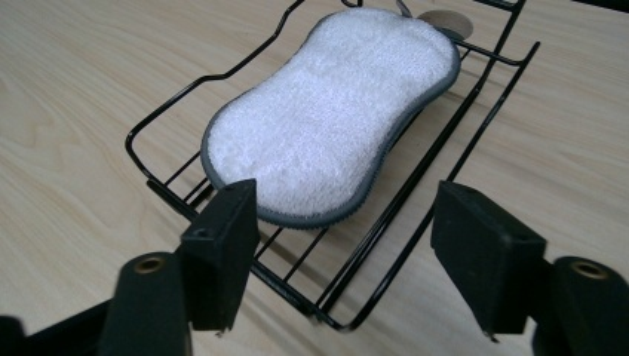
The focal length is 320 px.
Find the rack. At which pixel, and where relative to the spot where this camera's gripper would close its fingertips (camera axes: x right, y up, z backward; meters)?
[166, 123], offset (-0.121, 0.048, -0.133)

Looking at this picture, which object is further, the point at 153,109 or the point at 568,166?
the point at 153,109

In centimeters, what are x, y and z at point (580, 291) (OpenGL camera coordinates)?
(4.8, -2.0, -5.7)

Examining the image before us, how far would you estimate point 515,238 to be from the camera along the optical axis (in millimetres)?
67

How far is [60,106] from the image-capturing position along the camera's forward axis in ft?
0.879

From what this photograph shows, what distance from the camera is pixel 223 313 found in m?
0.071

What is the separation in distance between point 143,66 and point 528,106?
1.023ft

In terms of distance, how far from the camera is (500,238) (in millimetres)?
69

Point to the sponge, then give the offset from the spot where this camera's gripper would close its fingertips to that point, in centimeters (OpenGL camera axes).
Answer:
[334,117], offset (0.2, 3.7, -5.3)

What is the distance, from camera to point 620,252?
167 millimetres

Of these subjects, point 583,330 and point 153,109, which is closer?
point 583,330

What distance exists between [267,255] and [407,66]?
0.134m

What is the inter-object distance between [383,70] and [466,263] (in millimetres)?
130

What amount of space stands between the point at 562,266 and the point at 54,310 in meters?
0.233

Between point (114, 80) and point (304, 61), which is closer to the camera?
point (304, 61)

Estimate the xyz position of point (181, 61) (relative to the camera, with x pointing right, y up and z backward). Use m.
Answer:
(-0.117, 0.103, -0.283)

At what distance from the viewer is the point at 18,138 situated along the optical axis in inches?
9.93

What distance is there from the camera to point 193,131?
23.9cm

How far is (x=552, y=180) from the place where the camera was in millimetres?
192
